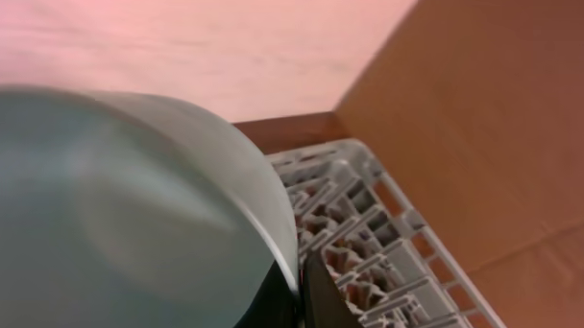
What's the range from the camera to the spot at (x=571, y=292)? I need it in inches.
roughly 17.1 inches

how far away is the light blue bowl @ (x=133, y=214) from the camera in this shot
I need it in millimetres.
roughly 128 millimetres

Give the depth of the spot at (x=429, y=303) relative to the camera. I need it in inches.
roughly 16.9 inches

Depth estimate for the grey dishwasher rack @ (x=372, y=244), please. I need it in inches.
roughly 18.7 inches

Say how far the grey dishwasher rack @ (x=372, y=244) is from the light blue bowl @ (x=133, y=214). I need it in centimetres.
roughly 40.8 centimetres

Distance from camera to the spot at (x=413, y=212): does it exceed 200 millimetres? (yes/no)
yes

